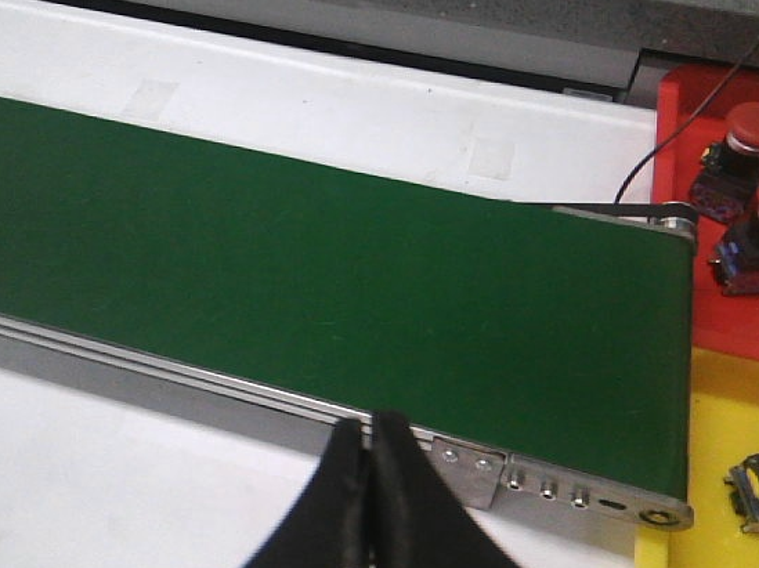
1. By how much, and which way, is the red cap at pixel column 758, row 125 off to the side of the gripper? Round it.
Right by 23cm
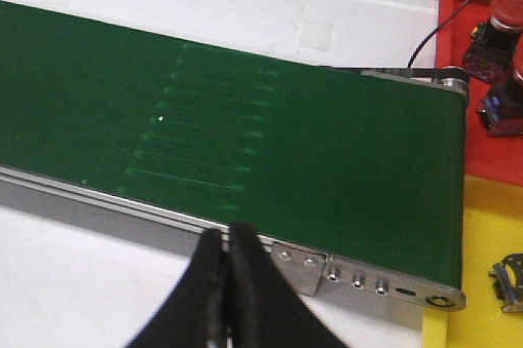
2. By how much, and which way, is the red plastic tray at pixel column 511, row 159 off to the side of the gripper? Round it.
Right by 23cm
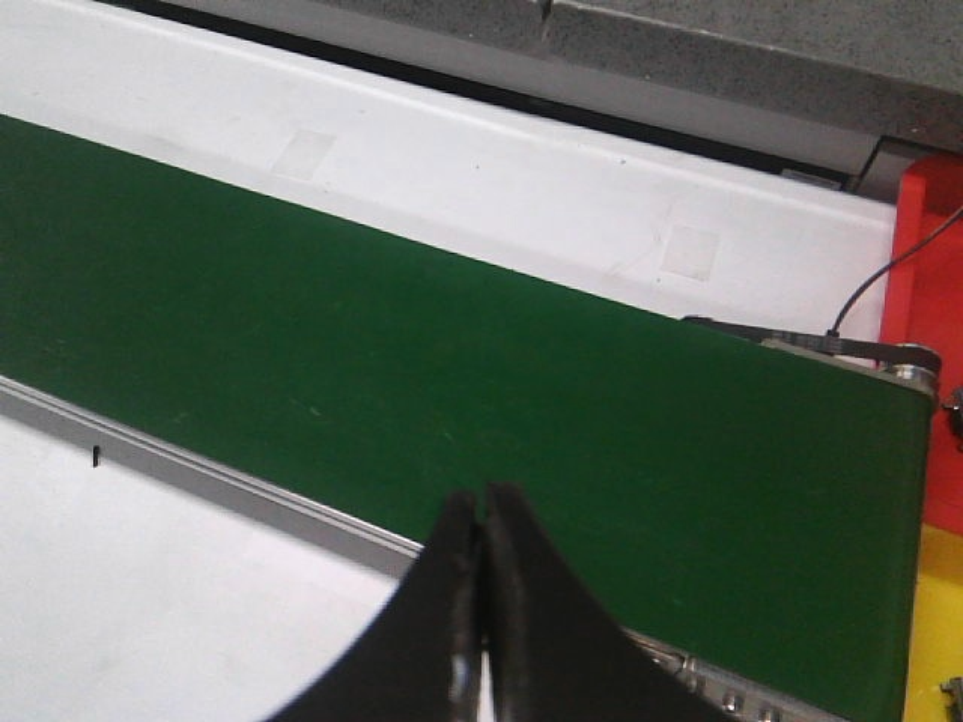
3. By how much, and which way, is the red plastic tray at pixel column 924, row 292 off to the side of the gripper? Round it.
Right by 26cm
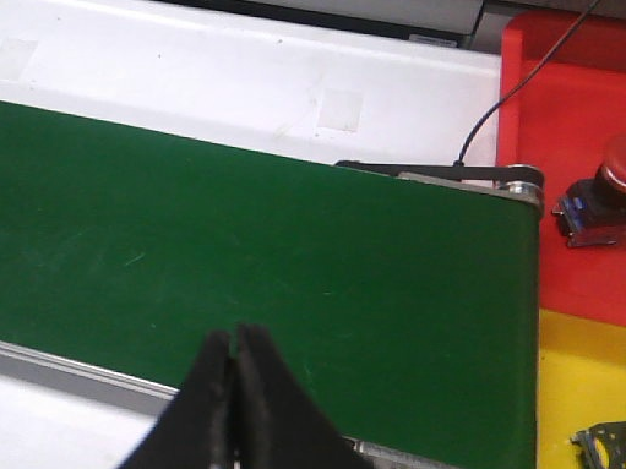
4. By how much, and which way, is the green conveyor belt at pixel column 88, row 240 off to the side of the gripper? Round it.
Left by 8cm
